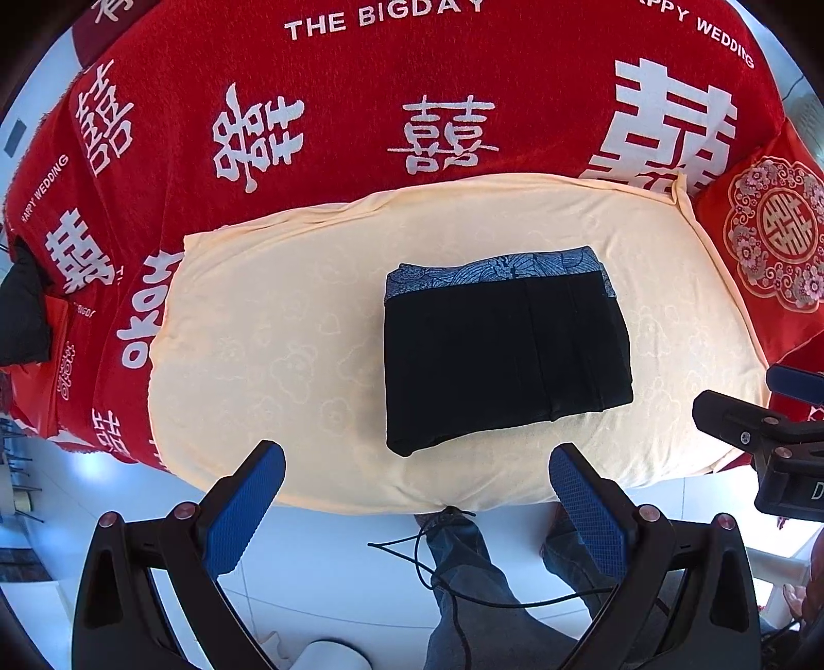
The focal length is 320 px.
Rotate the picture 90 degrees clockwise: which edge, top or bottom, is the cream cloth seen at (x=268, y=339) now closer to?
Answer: top
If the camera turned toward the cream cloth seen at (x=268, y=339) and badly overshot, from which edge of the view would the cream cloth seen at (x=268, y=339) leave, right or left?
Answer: right
